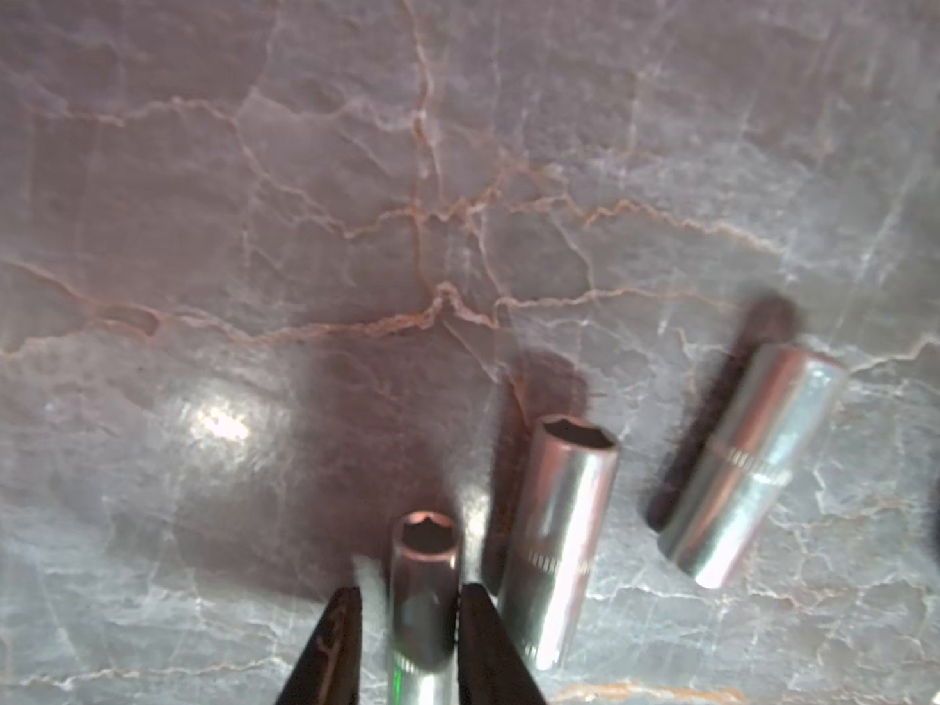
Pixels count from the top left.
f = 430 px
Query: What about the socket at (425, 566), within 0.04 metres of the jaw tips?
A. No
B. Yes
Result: B
